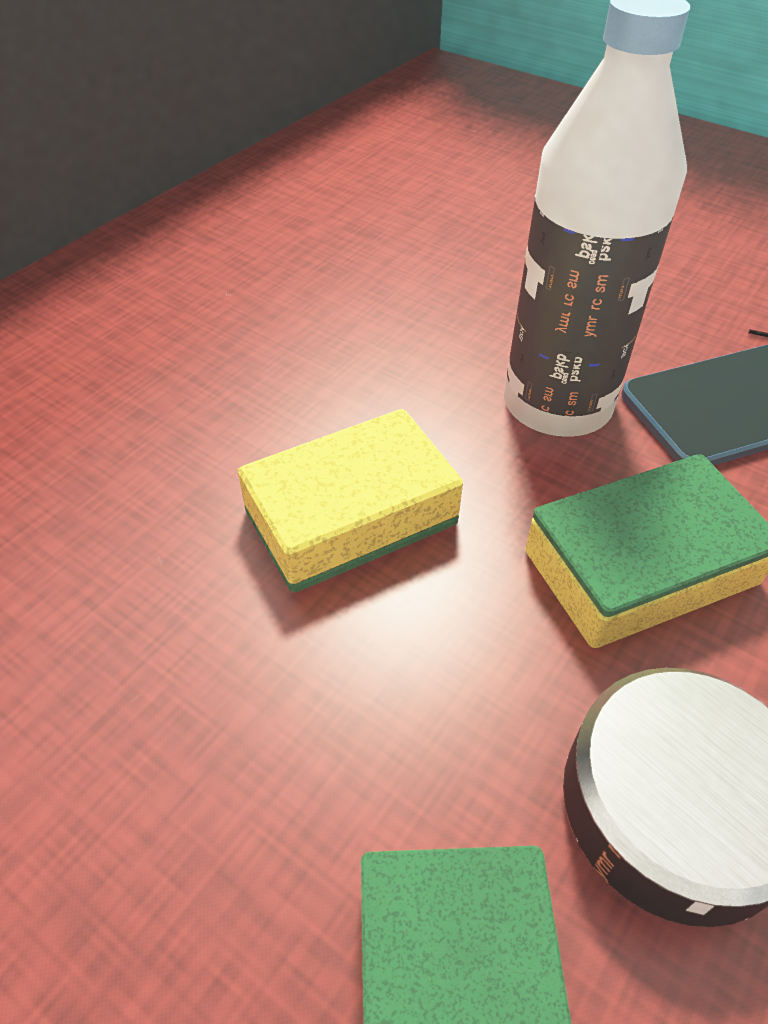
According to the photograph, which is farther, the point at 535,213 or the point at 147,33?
the point at 147,33

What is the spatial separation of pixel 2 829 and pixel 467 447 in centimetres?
27.6

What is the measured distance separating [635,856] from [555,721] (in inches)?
2.84

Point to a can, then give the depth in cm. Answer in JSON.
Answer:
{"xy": [675, 795], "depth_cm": 26.7}

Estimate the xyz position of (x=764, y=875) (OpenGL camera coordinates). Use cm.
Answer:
(12.1, -11.6, -25.0)

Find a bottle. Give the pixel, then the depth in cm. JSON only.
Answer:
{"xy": [599, 227], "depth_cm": 33.9}

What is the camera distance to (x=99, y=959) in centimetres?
26.4

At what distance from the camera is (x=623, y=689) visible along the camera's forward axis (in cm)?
29.3

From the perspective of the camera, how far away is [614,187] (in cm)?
32.6

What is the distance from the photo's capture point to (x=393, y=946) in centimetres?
24.1

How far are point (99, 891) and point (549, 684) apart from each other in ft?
0.623

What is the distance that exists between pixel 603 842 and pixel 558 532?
0.131m

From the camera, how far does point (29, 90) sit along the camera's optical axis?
485mm

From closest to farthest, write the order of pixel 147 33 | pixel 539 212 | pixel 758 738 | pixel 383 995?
1. pixel 383 995
2. pixel 758 738
3. pixel 539 212
4. pixel 147 33

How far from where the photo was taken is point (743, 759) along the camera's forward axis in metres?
0.275

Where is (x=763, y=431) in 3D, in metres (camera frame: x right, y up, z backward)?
(0.205, 0.043, -0.423)

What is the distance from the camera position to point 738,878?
0.819ft

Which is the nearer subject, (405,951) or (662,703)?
(405,951)

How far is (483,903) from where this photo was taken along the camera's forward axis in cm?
24.9
